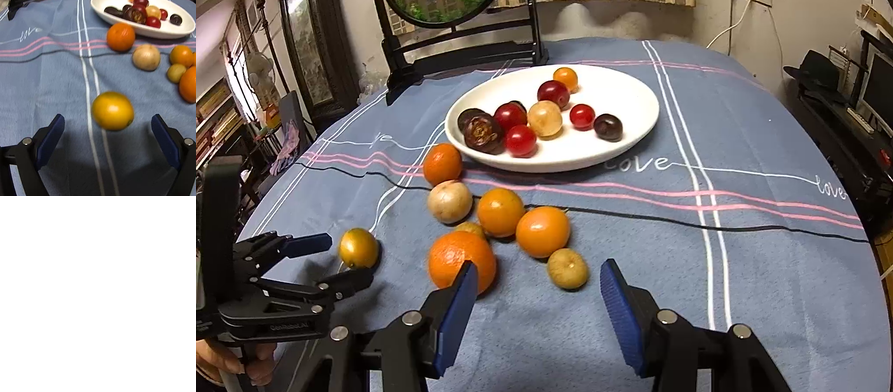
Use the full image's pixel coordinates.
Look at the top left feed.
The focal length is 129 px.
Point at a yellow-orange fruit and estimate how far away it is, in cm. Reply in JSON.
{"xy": [113, 110], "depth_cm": 10.8}
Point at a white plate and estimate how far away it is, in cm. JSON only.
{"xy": [181, 32], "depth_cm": 18.9}
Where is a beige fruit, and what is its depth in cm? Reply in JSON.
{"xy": [146, 57], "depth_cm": 16.4}
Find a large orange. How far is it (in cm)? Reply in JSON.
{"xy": [194, 84], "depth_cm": 12.7}
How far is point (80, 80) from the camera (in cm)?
16.2
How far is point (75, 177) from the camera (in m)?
0.095
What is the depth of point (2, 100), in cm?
13.7
